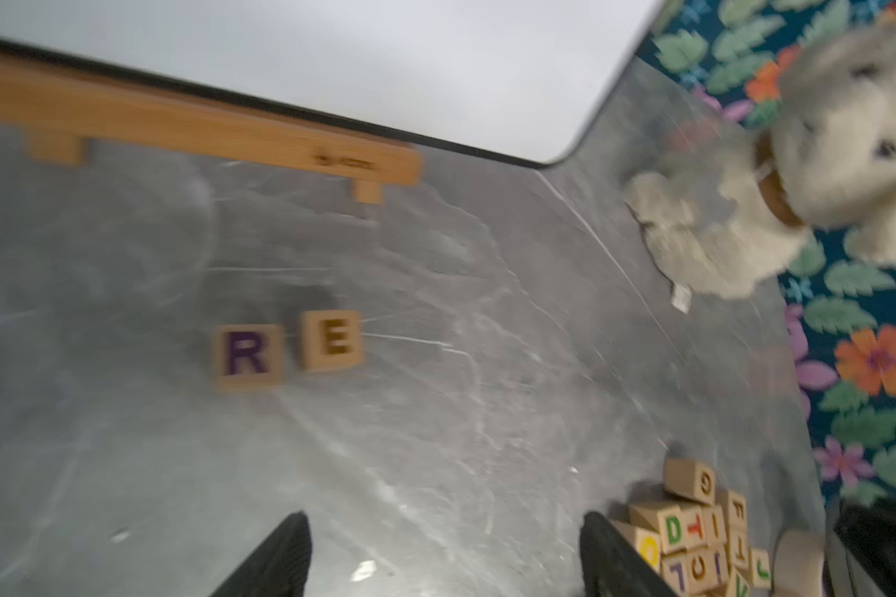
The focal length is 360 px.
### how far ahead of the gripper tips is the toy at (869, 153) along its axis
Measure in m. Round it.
0.21 m from the fingertips.

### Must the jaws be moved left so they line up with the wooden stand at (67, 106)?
Yes.

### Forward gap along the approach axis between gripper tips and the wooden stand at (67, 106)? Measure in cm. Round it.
Around 10 cm forward.

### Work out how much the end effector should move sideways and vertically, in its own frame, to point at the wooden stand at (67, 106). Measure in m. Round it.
It's 0.15 m left and 0.10 m up in the gripper's frame.

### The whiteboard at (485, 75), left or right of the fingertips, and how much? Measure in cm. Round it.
For the whiteboard at (485, 75): 2 cm right.

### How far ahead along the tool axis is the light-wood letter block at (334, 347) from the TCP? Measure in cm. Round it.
Looks like 11 cm.

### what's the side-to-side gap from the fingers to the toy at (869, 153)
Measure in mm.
Looks like 286 mm right.

